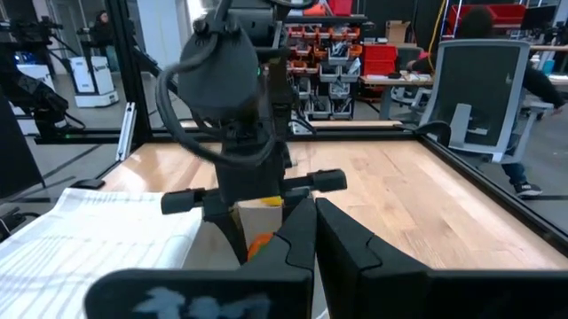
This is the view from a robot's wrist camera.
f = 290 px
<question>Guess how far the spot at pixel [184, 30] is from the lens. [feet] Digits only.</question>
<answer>14.9</answer>
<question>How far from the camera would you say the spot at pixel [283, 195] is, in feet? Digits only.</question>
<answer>1.0</answer>
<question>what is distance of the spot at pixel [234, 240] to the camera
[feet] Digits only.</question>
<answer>1.0</answer>
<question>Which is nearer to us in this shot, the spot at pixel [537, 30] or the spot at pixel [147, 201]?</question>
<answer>spot at pixel [147, 201]</answer>
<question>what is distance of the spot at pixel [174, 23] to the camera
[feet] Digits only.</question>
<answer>14.7</answer>
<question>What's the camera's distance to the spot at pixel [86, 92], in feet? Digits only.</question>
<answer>11.6</answer>
